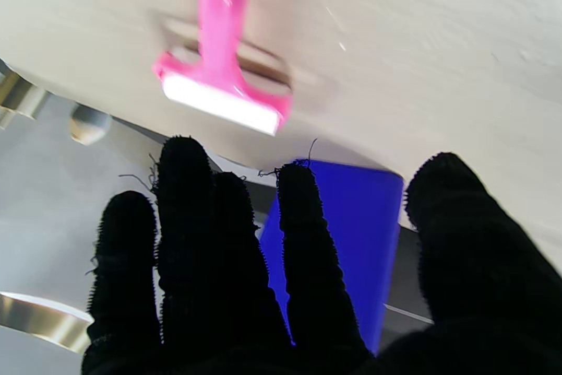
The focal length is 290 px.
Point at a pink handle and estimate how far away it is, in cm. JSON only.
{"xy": [219, 60], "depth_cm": 18.0}
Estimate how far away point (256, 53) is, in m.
0.226
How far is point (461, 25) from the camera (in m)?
0.152
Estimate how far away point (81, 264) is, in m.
0.478
